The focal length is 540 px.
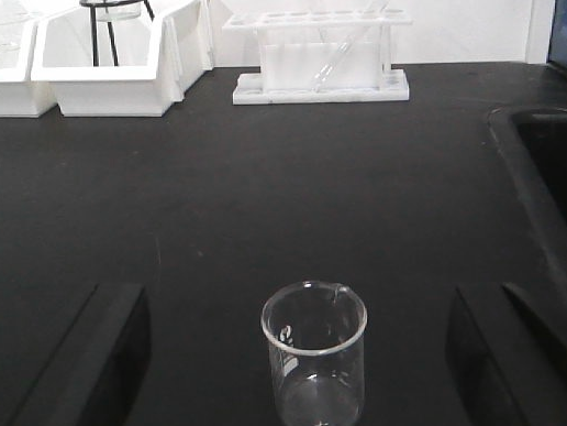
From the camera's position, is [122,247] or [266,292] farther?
[122,247]

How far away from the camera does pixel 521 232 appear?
400mm

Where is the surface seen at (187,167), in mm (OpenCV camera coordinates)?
(-94, -44, 534)

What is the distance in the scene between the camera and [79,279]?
393mm

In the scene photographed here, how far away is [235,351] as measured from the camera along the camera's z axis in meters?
0.32

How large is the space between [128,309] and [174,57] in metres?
0.60

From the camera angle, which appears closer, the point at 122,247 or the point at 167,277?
the point at 167,277

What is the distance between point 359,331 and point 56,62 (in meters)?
0.57

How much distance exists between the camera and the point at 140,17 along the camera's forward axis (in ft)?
2.22

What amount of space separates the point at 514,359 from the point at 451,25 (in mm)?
737

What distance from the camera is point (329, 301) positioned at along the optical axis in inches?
10.92

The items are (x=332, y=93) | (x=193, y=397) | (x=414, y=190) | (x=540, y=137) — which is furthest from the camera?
(x=332, y=93)

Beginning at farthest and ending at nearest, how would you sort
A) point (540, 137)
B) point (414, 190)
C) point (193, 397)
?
point (540, 137), point (414, 190), point (193, 397)

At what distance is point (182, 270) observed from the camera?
0.39 metres

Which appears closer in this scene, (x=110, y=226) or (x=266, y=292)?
(x=266, y=292)

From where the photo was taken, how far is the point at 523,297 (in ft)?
0.35

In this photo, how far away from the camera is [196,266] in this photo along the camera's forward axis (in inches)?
15.52

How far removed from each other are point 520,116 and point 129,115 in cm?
45.1

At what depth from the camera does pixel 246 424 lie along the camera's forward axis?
27.9 centimetres

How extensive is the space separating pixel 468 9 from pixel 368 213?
44.0 cm

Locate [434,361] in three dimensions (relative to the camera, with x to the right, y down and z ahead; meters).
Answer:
(0.082, 0.080, 0.301)

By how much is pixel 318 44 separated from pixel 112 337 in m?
0.60

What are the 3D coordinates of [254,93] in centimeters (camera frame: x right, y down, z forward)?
(-3.7, -15.2, 68.5)
